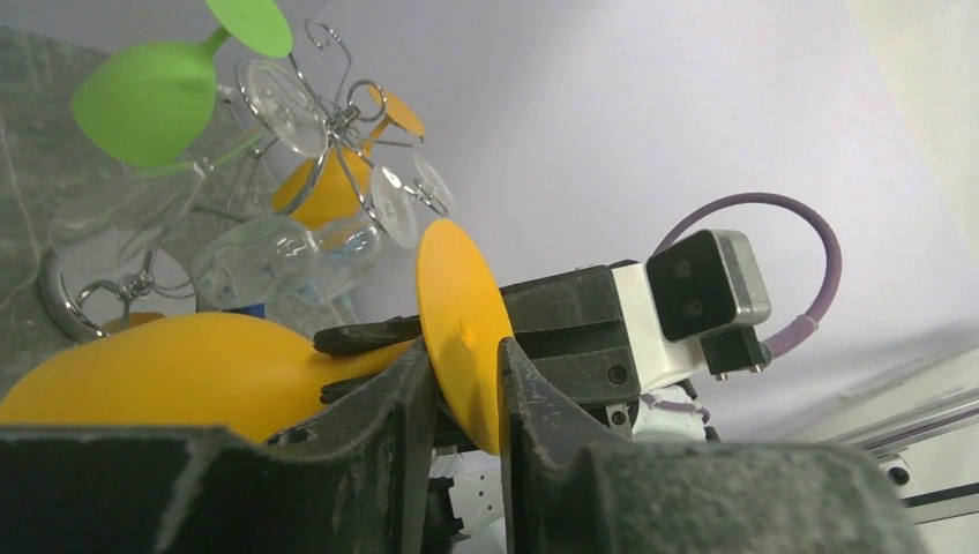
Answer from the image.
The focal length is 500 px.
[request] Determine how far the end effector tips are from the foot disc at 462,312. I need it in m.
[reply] 0.008 metres
